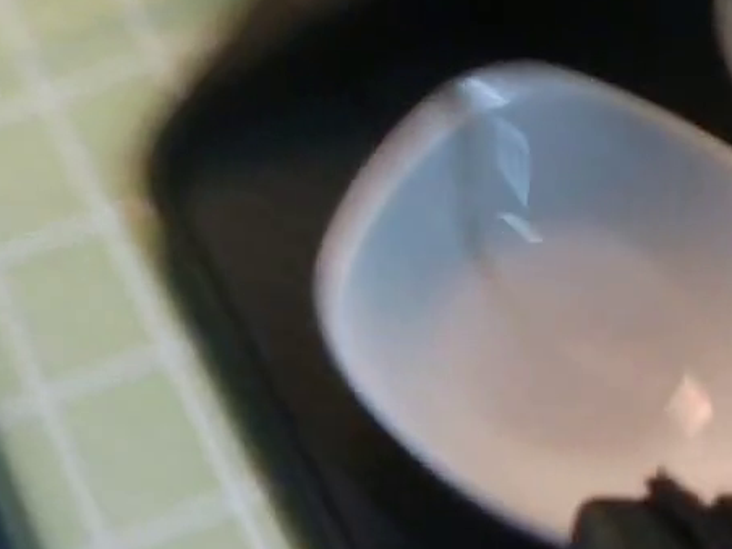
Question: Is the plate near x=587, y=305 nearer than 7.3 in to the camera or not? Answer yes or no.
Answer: No

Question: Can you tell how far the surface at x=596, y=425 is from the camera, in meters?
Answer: About 0.40 m

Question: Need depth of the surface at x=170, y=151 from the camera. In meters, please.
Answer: About 0.44 m

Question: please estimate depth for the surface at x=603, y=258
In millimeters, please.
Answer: About 426 mm

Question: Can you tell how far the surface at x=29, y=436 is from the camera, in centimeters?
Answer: About 40 cm

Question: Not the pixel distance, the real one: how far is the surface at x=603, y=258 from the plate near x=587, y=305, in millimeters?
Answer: About 15 mm

